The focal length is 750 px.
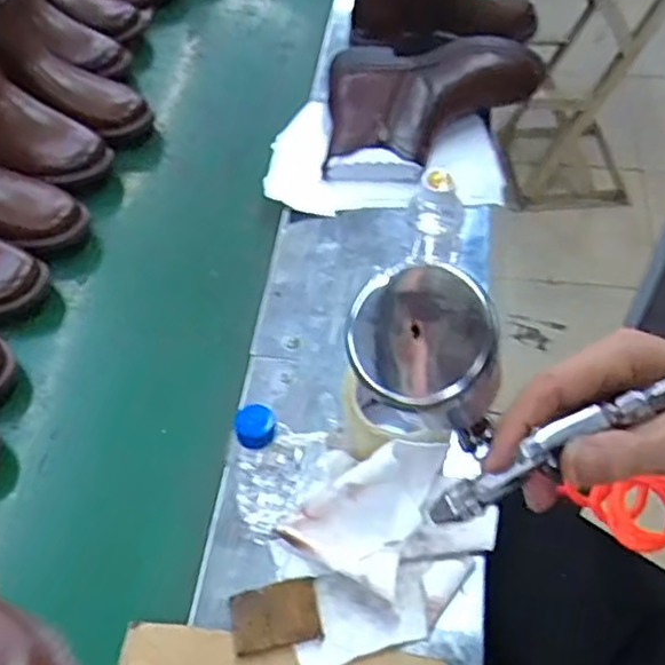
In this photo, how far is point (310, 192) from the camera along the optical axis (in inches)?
34.87

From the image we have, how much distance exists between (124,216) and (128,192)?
52 mm

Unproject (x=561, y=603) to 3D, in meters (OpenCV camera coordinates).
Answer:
(0.174, 0.207, 0.574)

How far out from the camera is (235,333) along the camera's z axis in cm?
79.5

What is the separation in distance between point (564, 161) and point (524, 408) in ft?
5.703

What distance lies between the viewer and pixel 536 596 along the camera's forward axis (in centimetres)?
58.5

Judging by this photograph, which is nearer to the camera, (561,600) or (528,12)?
(561,600)

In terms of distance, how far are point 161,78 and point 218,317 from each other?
1.685 feet

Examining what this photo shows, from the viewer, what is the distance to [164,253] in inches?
35.40

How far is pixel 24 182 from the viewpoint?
2.897ft

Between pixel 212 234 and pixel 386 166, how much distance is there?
0.726 feet

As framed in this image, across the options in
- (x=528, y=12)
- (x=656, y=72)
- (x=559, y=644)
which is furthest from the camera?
(x=656, y=72)

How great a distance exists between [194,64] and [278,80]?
189 mm

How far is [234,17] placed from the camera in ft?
4.164

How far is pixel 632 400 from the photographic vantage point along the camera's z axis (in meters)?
0.319

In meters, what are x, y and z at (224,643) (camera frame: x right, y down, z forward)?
(-0.084, 0.243, 0.584)

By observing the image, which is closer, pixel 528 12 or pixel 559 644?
pixel 559 644

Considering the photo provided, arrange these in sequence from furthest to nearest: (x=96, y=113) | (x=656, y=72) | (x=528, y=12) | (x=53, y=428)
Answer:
(x=656, y=72) > (x=528, y=12) > (x=96, y=113) > (x=53, y=428)

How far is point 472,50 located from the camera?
896 millimetres

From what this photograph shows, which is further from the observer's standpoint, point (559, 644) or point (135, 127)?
point (135, 127)

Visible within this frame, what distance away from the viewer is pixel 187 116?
3.541 feet

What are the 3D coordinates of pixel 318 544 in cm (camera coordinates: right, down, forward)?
(-1.1, 17.0, 60.1)
